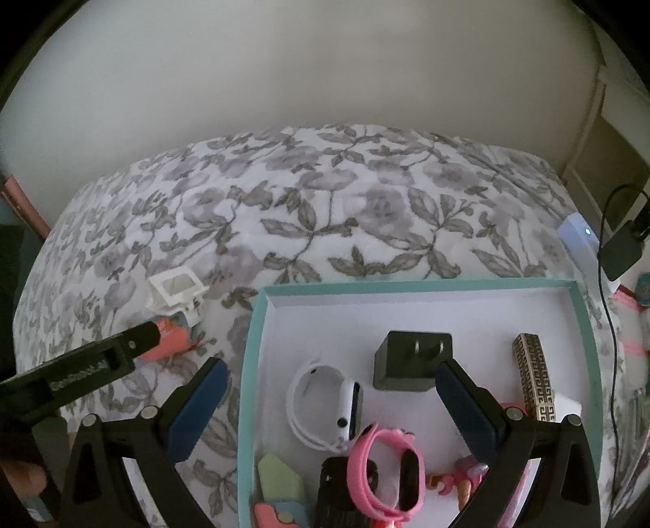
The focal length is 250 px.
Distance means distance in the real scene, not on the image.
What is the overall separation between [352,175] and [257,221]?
0.398 feet

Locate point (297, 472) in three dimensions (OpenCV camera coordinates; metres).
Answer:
(-0.022, 0.128, 0.136)

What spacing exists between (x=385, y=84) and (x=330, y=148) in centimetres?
16.8

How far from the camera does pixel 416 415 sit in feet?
0.488

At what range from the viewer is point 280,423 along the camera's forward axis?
0.508 ft

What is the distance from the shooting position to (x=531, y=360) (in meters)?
0.134

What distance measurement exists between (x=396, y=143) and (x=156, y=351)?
380mm

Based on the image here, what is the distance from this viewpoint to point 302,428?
135 mm

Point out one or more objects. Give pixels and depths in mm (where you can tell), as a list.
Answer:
- teal box (419, 286): 172 mm
- white watch (326, 401): 160 mm
- pink band (385, 467)
- gold patterned case (535, 377): 123 mm
- black charger (410, 358): 124 mm

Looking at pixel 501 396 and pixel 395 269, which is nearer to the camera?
pixel 501 396

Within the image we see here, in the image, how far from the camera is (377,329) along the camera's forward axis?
7.17 inches

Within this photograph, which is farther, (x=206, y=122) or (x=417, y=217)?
(x=206, y=122)

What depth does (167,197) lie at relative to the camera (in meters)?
0.303

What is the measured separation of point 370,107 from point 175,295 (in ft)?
1.322

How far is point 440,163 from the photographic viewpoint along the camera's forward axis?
10.99 inches

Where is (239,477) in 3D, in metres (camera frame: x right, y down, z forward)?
(-0.056, 0.119, 0.114)

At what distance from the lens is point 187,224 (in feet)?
0.862
